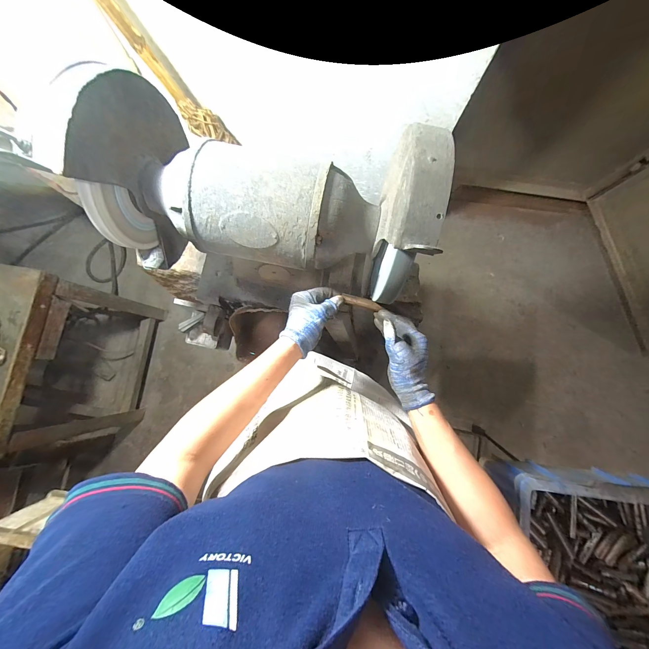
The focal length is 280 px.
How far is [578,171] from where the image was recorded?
1283 millimetres

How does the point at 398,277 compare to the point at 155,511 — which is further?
the point at 398,277

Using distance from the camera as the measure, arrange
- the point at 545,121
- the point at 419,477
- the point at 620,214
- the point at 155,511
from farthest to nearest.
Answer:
the point at 620,214 → the point at 545,121 → the point at 419,477 → the point at 155,511

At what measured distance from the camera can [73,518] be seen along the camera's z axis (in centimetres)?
21.2

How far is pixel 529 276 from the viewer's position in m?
1.399

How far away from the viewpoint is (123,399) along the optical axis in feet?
4.100

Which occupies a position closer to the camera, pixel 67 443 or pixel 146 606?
pixel 146 606

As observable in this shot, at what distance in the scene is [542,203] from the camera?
1.430 m

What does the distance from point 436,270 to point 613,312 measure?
0.904 m

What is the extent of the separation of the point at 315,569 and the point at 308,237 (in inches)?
13.17

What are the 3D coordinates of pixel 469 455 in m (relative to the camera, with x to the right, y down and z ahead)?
(0.187, 0.169, 0.361)

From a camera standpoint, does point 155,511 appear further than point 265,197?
No

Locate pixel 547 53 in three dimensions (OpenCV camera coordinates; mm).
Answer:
(807, -980, 1009)

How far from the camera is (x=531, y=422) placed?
132.5 centimetres

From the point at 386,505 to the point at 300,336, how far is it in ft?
0.778

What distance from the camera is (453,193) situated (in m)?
1.416

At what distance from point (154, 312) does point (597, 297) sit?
7.148 ft

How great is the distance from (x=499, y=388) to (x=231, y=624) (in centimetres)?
149.4

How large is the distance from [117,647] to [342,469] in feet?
0.610

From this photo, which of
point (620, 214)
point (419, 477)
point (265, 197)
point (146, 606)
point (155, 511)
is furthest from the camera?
point (620, 214)

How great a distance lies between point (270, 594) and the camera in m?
0.157

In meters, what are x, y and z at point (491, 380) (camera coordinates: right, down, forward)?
(0.800, 0.267, 1.342)

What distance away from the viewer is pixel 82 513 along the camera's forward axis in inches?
8.44
